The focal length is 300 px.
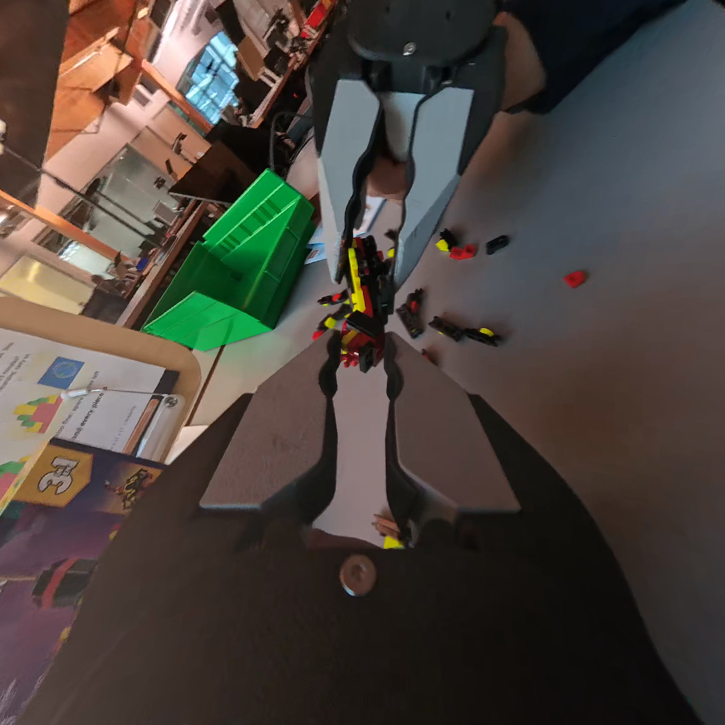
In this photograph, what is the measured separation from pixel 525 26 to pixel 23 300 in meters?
0.501

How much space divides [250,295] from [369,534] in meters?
0.303

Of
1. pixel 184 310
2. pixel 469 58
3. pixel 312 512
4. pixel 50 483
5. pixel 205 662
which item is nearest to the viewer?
pixel 205 662

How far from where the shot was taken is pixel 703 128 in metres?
0.155

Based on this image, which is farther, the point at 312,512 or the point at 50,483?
the point at 50,483

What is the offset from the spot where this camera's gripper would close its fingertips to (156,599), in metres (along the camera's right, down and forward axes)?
(-0.034, 0.054, -0.102)

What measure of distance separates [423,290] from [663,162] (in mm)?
143

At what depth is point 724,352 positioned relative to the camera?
0.369 ft

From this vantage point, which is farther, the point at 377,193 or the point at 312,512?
the point at 377,193

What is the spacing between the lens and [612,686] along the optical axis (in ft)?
0.129

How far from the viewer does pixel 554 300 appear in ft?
0.542

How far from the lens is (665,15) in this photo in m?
0.207

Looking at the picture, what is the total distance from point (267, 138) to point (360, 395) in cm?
95.4

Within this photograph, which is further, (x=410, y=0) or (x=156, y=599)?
(x=410, y=0)

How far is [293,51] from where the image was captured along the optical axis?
123.07 inches

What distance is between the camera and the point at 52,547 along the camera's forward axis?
0.185m

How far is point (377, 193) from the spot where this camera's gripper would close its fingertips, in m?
0.119

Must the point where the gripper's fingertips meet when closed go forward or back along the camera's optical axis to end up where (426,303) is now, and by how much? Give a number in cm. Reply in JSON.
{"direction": "forward", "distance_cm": 7.9}

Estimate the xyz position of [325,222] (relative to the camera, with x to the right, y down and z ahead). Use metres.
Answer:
(-0.020, -0.075, 0.163)

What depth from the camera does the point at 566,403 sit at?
0.139 m

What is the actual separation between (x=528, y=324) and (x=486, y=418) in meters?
0.108

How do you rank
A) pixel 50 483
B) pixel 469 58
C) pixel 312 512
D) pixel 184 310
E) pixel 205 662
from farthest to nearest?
pixel 184 310
pixel 50 483
pixel 469 58
pixel 312 512
pixel 205 662

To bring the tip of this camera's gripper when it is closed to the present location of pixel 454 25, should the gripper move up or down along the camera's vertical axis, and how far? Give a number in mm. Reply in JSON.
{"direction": "up", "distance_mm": 145}

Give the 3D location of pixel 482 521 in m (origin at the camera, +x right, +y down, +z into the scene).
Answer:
(0.024, 0.032, 0.062)

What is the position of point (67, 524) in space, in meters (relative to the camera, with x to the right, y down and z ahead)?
(-0.187, 0.103, 0.193)

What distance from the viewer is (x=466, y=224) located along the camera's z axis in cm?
24.3

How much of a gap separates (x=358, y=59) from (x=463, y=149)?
0.238 feet
